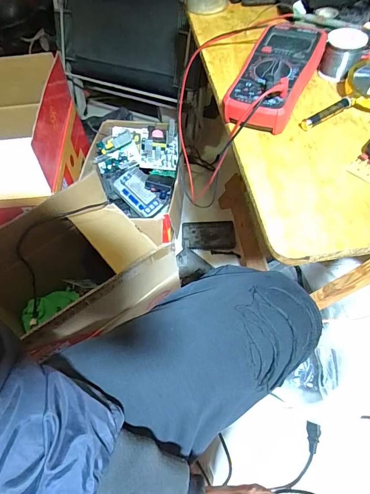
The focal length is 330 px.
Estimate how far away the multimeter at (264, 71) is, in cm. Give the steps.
Edges: (304, 25), (249, 127)
True size ≈ 16.0 cm
Size in pixels = √((304 - 249)² + (127 - 25)²) = 116 px
Depth = focal length × true size / size in pixels = 330 × 16.0 / 116 = 45.5 cm
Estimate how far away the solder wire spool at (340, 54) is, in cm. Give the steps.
Edges: (351, 27), (334, 82)
True size ≈ 8.4 cm
Size in pixels = √((351 - 334)² + (82 - 27)²) = 58 px
Depth = focal length × true size / size in pixels = 330 × 8.4 / 58 = 47.8 cm
